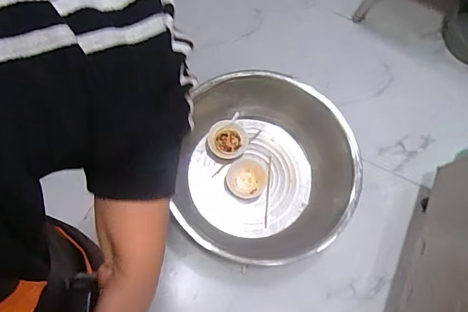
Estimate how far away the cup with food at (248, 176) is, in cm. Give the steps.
Edge pixels: (246, 157), (246, 200)
Physical size ~ 14.8 cm
Apparent size = 200 - 157 = 43 px
Focal length ~ 390 px
Distance from the camera = focal length * physical size / apparent size = 390 * 14.8 / 43 = 134.2 cm
